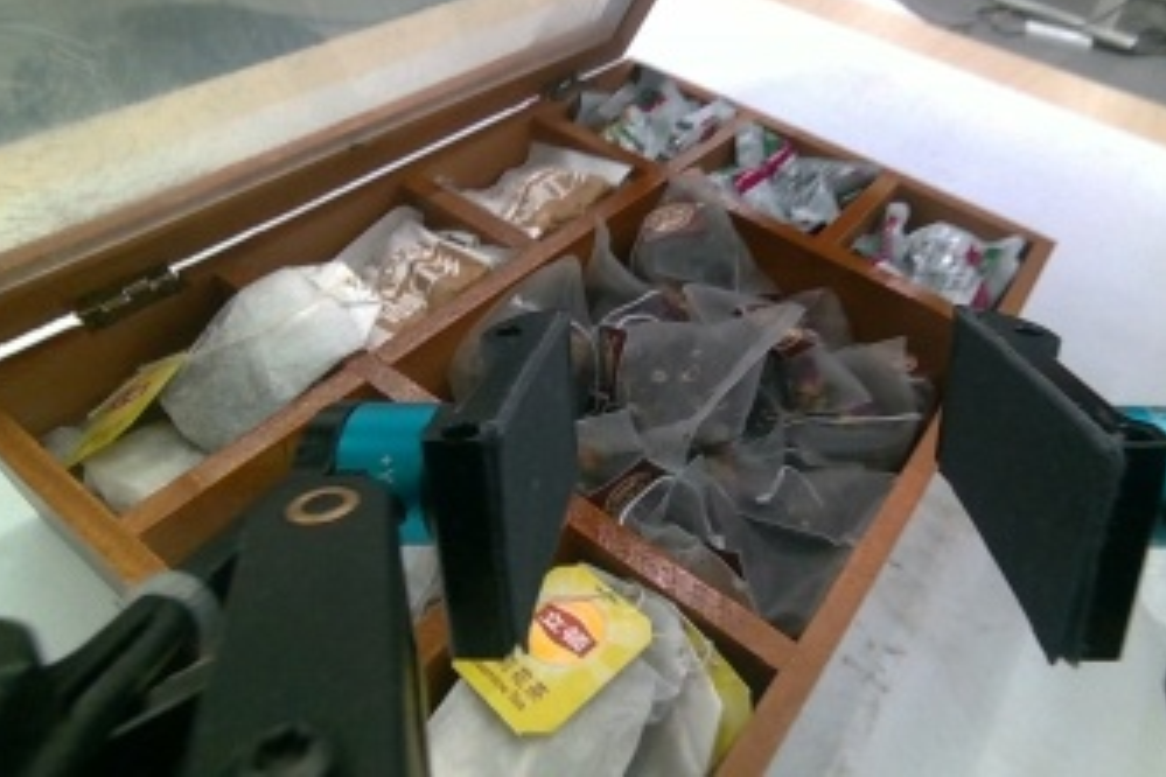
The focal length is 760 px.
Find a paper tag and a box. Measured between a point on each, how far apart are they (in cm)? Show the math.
Paper tag: at (537, 684), depth ≈ 13.9 cm
Box: at (211, 183), depth ≈ 19.4 cm
Offset across the image ≈ 14.1 cm
Depth offset = 19.4 − 13.9 = 5.5 cm
Distance = √(offset across the image² + depth offset²) = √(14.1² + 5.5²) = 15.1 cm
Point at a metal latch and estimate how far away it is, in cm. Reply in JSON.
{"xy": [106, 306], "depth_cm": 19.2}
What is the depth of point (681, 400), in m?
0.20
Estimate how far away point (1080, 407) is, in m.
0.08
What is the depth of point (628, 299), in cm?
23.2
